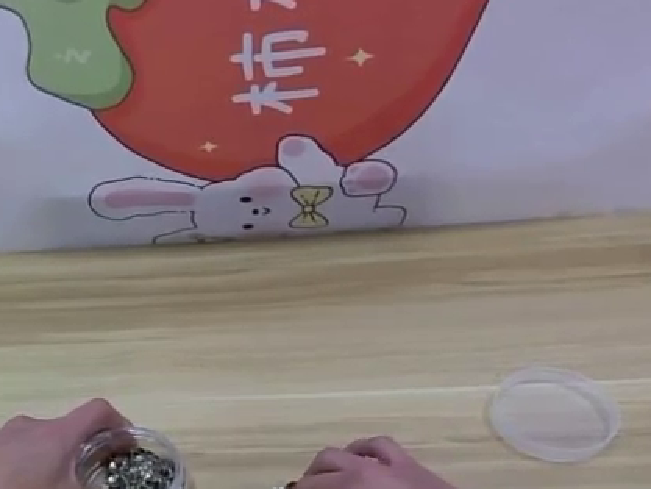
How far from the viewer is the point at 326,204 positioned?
60.0 centimetres

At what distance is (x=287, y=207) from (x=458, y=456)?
0.807ft

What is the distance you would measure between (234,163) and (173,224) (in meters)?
0.080

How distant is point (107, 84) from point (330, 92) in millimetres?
149

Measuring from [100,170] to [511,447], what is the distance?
0.352m

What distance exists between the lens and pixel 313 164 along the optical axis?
565 millimetres

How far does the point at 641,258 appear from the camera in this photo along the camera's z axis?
0.615 meters

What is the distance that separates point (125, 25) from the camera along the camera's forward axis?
0.478 metres

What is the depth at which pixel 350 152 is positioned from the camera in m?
0.562

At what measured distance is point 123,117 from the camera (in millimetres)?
519

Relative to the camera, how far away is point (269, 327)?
551 millimetres

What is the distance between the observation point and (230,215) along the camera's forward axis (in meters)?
0.591

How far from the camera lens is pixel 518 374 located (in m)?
0.514

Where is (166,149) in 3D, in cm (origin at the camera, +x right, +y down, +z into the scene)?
(-11.5, -7.6, 53.7)

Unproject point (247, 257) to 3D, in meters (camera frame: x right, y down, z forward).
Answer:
(-0.064, 0.011, 0.616)

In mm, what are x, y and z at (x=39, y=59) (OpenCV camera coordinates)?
(-189, -138, 488)
